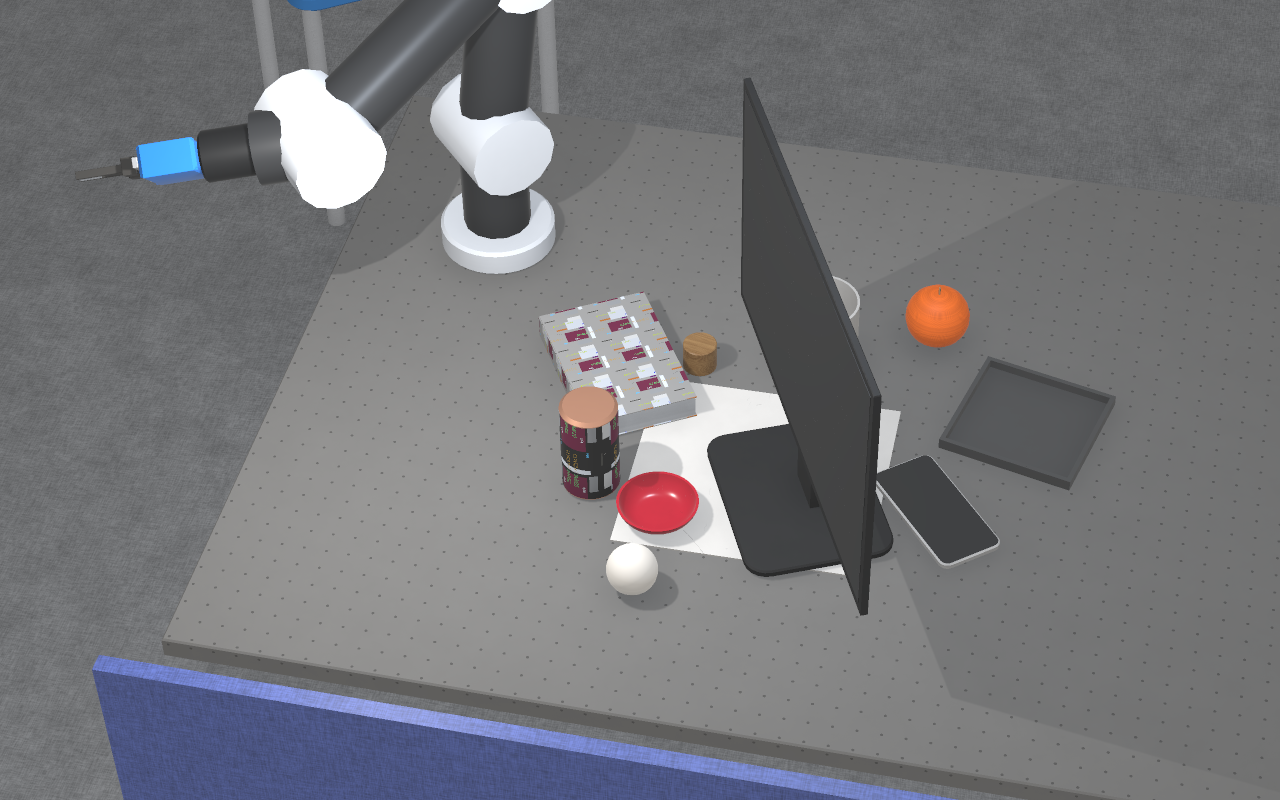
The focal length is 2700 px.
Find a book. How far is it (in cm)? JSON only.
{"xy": [620, 359], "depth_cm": 317.0}
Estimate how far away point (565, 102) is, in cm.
466.4
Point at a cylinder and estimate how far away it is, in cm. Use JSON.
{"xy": [699, 354], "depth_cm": 317.0}
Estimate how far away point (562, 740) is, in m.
2.675
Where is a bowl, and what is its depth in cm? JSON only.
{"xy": [657, 502], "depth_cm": 304.1}
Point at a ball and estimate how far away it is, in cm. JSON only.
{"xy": [632, 569], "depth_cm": 291.0}
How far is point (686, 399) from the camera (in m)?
3.120
